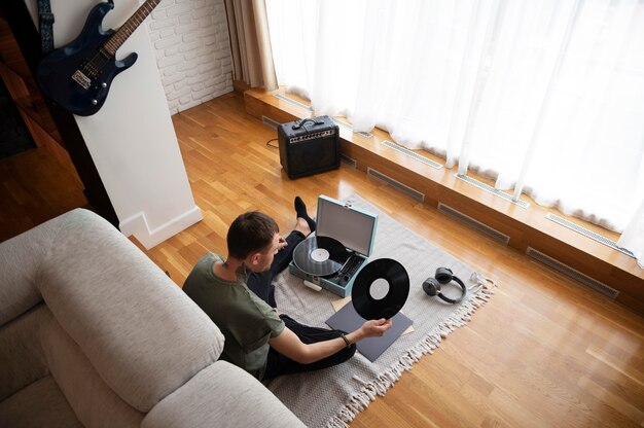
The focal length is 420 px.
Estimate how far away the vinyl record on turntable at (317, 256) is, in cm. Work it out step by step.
Edges: (292, 256), (349, 256)
True size ≈ 28.0 cm
Size in the image = 349 - 292 = 57 px
Depth = focal length * true size / size in the image = 420 * 28.0 / 57 = 206.3 cm
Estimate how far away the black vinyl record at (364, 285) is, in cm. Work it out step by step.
Edges: (380, 258), (380, 319)
True size ≈ 24.3 cm
Size in the image = 319 - 258 = 61 px
Depth = focal length * true size / size in the image = 420 * 24.3 / 61 = 167.3 cm
